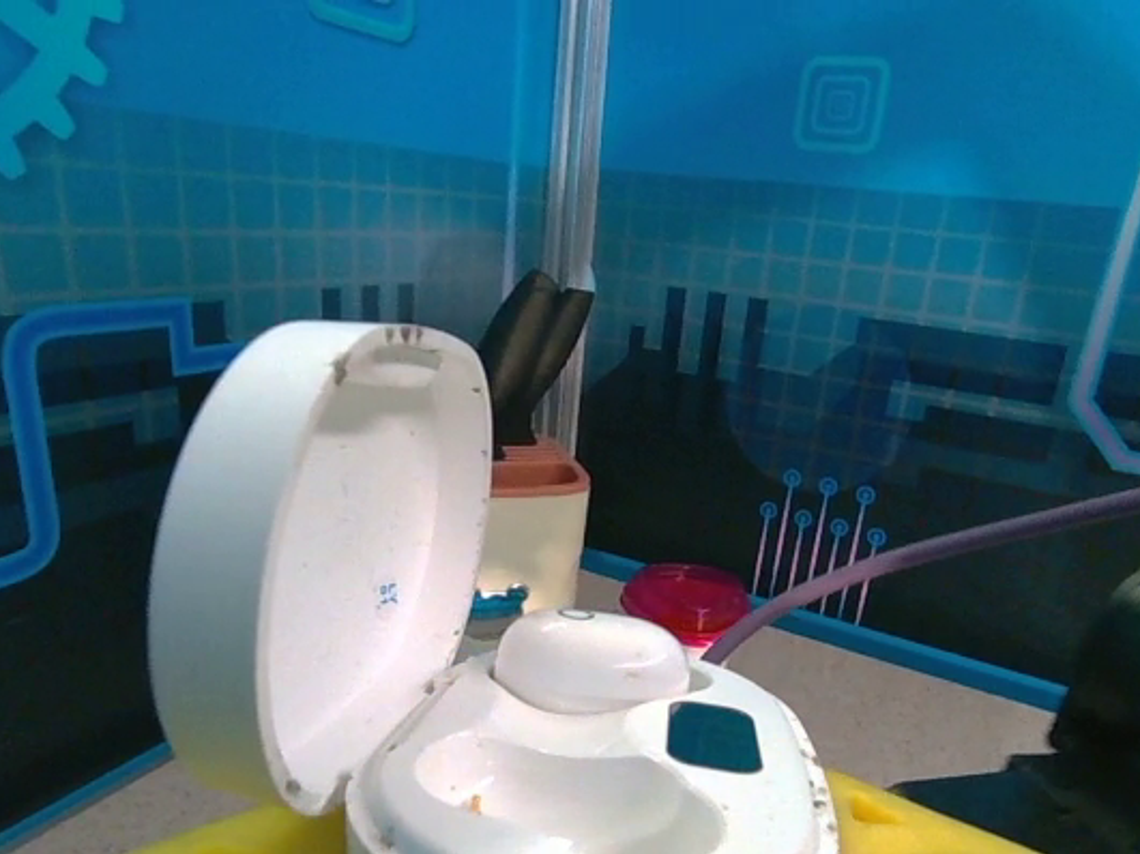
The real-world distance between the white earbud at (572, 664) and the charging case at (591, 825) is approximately 2.0 centimeters.
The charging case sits 6.6 centimeters from the camera.
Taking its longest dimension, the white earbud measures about 2.0 centimeters.
